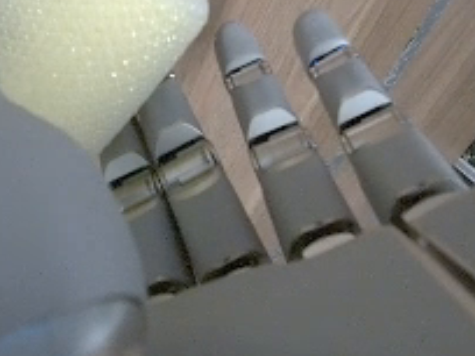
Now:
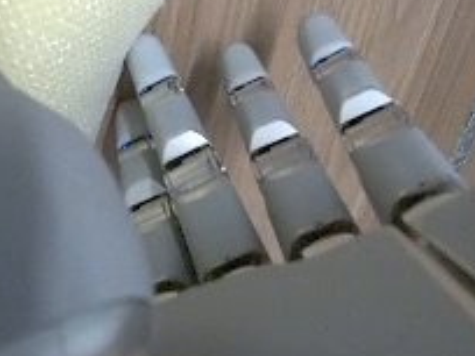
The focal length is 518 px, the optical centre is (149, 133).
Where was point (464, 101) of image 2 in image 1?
[408, 27]
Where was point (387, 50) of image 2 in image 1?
out of view
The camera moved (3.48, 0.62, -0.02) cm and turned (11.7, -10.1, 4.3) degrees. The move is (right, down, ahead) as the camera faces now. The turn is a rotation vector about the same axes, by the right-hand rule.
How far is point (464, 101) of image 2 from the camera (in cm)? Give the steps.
Match in image 1: (408, 27)
Lens distortion: small, but non-square pixels can throw off triangulation
Depth by eye ~ 31.1 cm
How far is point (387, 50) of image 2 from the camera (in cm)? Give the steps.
Match in image 1: out of view, so can't triangulate
Depth by eye ~ 26.3 cm
